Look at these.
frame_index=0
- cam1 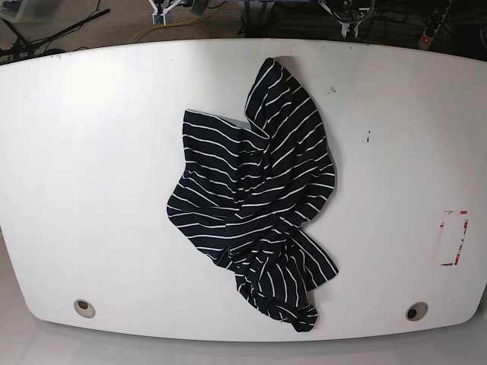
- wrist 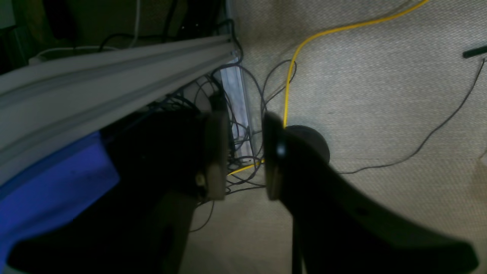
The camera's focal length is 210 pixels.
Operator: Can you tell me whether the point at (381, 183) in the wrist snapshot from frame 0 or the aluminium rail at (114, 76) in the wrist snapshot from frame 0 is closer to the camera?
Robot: aluminium rail at (114, 76) in the wrist snapshot from frame 0
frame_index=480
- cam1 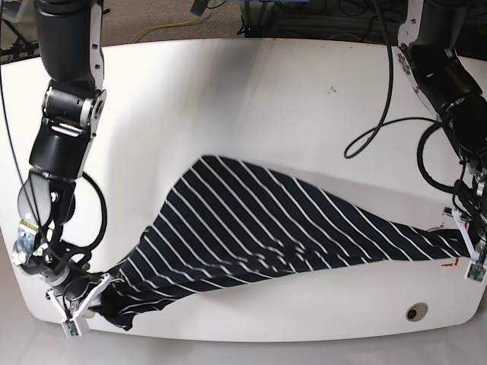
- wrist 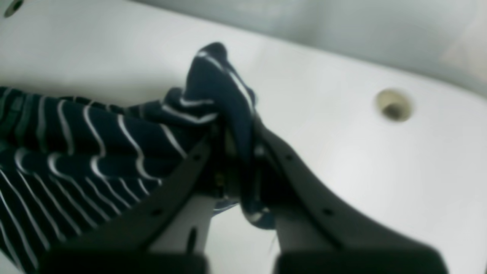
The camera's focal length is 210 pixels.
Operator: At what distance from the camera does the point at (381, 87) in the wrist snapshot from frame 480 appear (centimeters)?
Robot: 38.5
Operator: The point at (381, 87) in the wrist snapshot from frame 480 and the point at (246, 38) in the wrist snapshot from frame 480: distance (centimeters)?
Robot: 27.4
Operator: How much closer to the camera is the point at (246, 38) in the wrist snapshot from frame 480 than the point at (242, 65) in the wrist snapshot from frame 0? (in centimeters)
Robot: 20.1
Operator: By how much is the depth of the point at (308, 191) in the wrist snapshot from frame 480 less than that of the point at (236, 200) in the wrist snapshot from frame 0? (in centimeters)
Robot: 79.6
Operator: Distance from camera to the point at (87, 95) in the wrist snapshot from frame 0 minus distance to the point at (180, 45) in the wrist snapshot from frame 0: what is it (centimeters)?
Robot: -14.0
